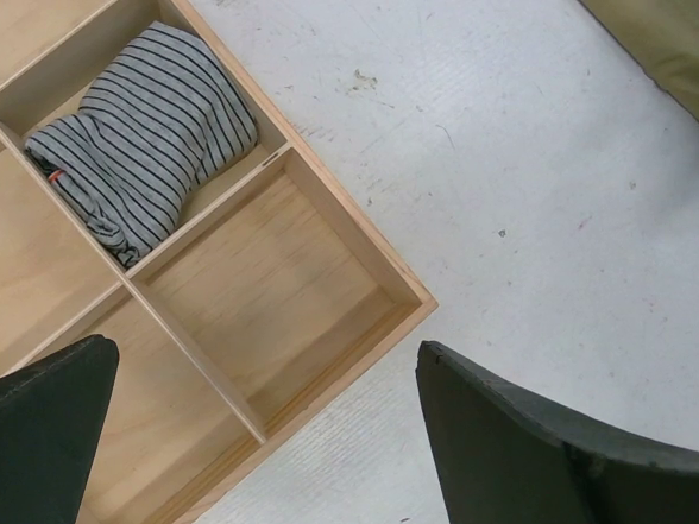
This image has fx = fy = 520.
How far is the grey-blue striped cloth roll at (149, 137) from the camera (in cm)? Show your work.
True span ≈ 10.4 cm
Opposite edges: (74, 210), (223, 68)
Span in the image = √((223 - 74)² + (210 - 68)²) = 206 px
Depth = focal length · true span / span in the image = 520 · 10.4 / 206 = 26.3 cm
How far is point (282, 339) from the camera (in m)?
0.303
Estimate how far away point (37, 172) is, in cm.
24.8
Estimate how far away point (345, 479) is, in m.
0.309
